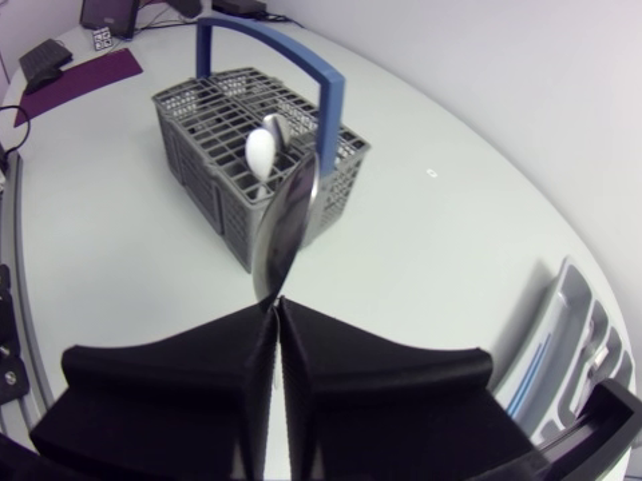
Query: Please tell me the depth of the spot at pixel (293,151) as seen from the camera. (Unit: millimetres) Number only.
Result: 264
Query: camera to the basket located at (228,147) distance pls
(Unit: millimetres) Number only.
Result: 254
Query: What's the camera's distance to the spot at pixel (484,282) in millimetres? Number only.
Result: 380
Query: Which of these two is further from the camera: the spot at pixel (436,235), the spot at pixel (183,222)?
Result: spot at pixel (436,235)
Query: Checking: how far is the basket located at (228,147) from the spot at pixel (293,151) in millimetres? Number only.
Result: 59
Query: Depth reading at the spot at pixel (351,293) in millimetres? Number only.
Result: 334
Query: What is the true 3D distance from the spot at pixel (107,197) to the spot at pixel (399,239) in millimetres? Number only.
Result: 399
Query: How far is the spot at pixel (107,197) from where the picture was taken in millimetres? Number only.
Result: 338
